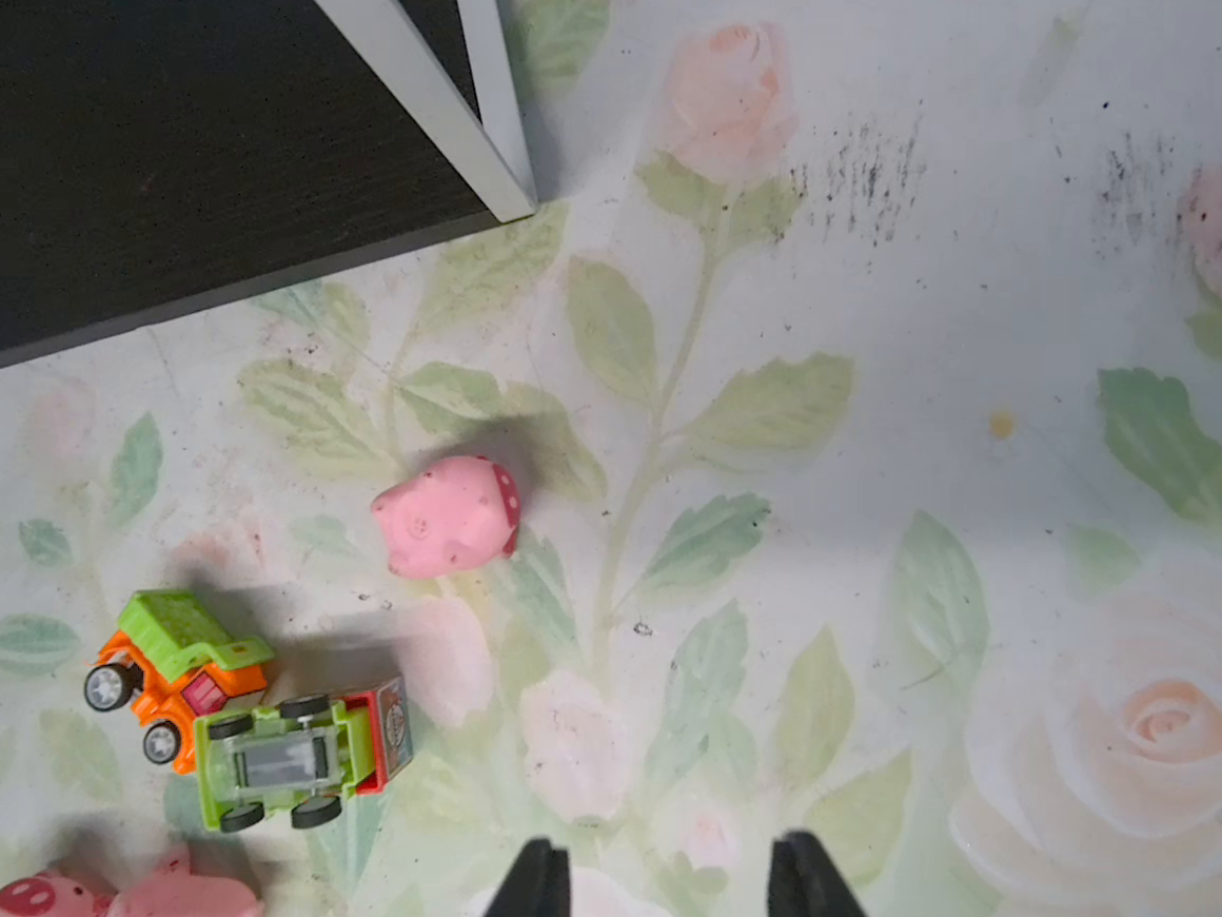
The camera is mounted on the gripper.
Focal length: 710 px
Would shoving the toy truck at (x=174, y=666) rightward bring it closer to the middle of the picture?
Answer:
yes
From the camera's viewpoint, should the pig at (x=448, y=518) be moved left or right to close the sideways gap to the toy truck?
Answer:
left
